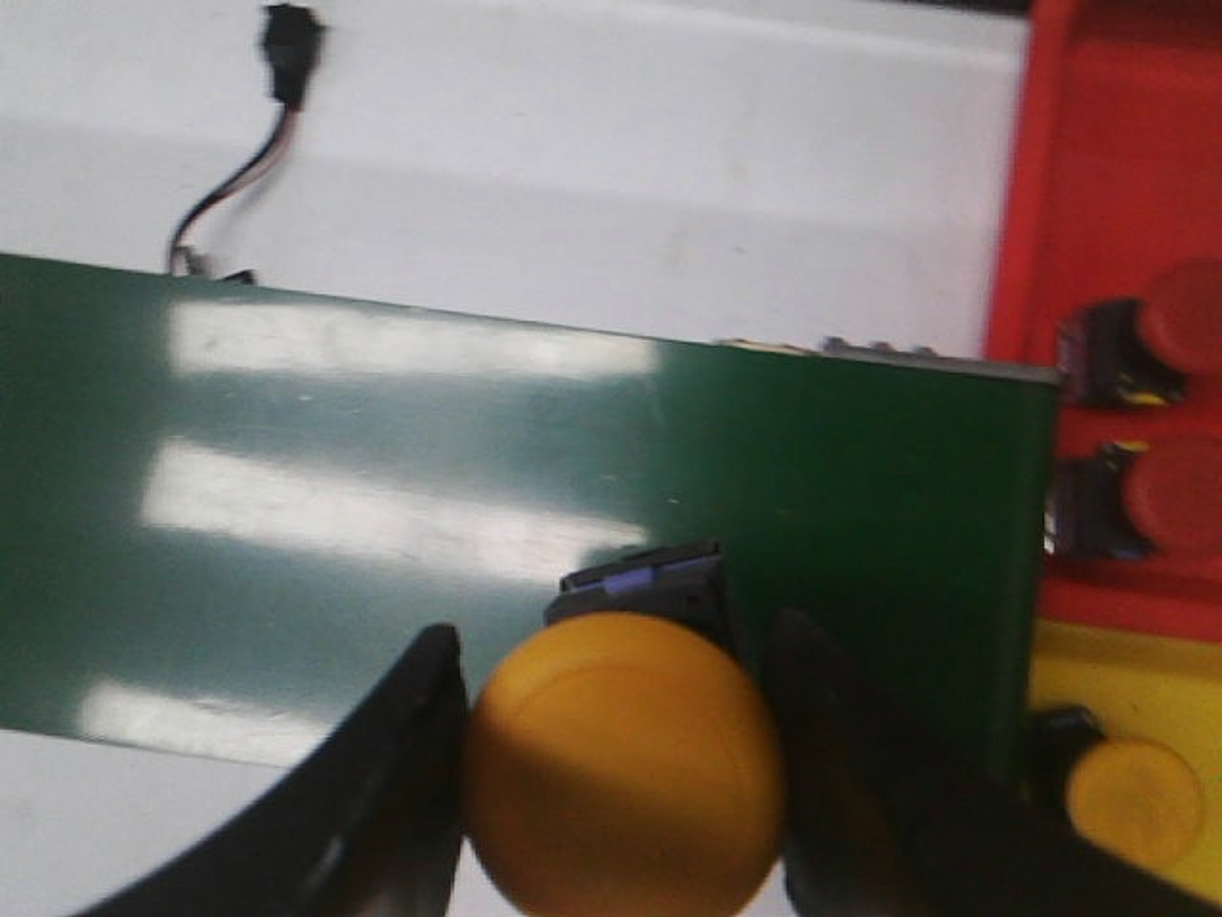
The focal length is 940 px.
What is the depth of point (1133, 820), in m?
0.27
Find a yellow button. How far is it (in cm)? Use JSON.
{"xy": [1135, 801], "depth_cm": 27.0}
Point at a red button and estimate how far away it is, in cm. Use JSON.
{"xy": [1173, 482], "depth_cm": 28.0}
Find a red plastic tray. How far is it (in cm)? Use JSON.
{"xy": [1117, 153], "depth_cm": 37.5}
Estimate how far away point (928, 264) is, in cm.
37.3
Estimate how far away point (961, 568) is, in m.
0.29
